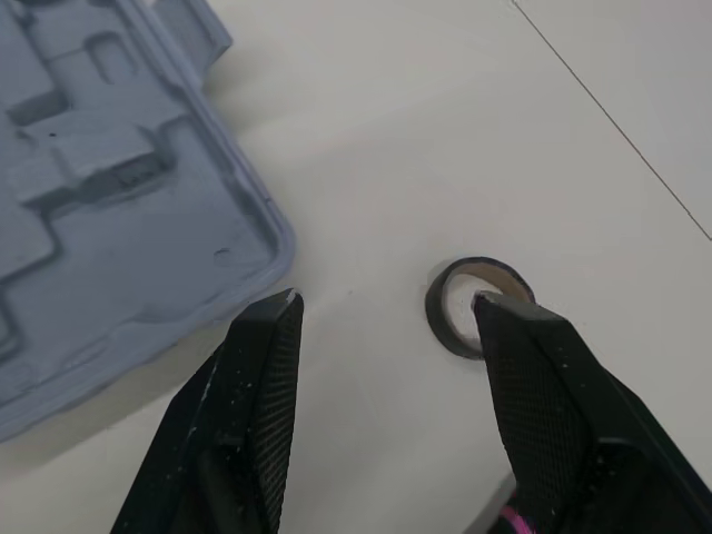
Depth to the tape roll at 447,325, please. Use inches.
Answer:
6.6 inches
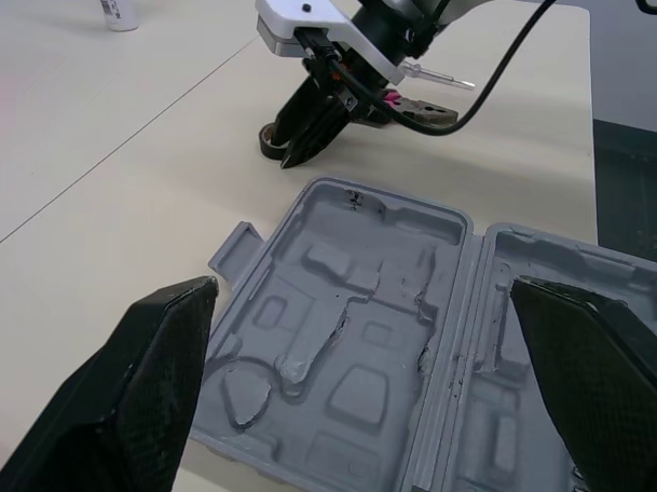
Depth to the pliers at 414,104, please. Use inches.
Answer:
15.8 inches
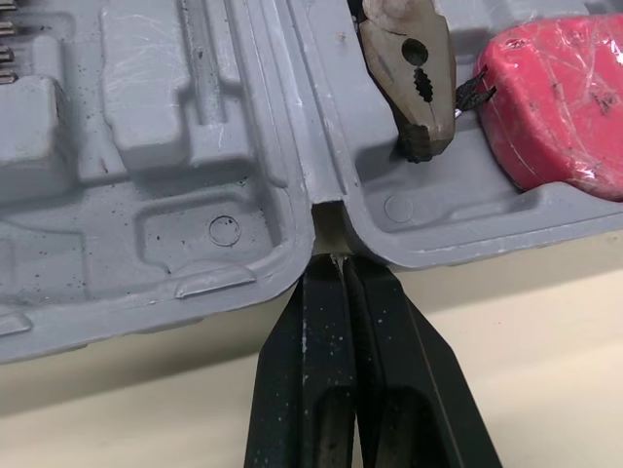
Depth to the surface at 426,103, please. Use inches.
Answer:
3.8 inches
